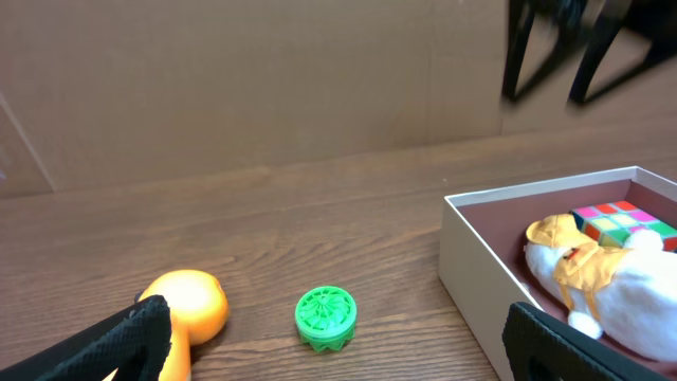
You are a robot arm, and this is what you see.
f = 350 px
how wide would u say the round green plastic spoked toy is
5 cm
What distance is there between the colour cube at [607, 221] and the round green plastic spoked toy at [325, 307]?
26 cm
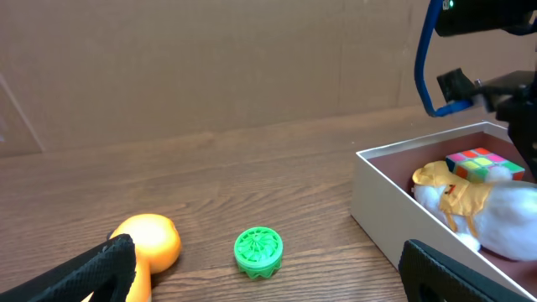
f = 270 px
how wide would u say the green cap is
5 cm
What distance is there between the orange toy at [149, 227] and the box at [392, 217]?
24 cm
